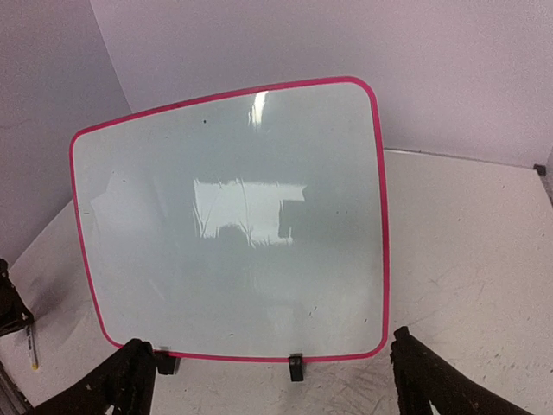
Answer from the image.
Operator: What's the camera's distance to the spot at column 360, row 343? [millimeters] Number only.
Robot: 274
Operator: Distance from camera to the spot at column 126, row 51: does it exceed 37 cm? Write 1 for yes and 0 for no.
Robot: 1
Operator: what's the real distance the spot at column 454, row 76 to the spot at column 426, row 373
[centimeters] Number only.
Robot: 56.7
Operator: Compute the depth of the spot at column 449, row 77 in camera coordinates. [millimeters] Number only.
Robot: 455
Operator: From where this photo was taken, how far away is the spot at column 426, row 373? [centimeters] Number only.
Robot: 7.2
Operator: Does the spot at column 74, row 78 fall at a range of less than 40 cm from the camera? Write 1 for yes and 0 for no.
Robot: 0
